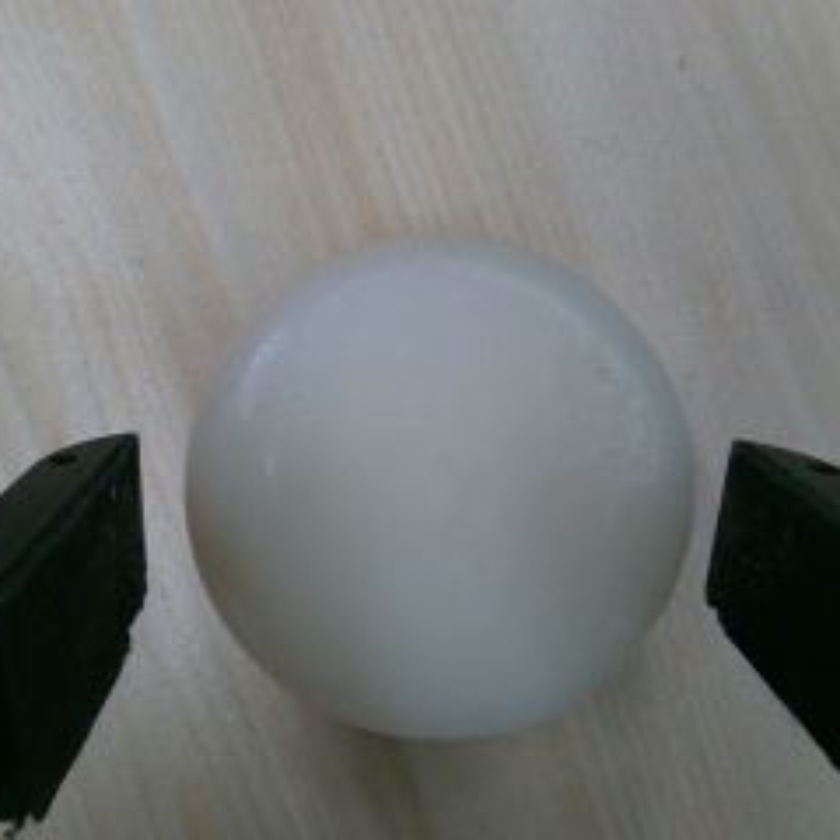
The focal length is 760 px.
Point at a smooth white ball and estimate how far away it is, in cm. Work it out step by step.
Position in the image: (439, 484)
Edge pixels: (187, 490), (694, 490)
Apparent size = 694 - 187 = 507 px
Physical size ~ 6.3 cm
Distance = focal length * physical size / apparent size = 760 * 6.3 / 507 = 9.4 cm
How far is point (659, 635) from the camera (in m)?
0.13
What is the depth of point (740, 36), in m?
0.12
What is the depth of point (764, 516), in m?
0.09
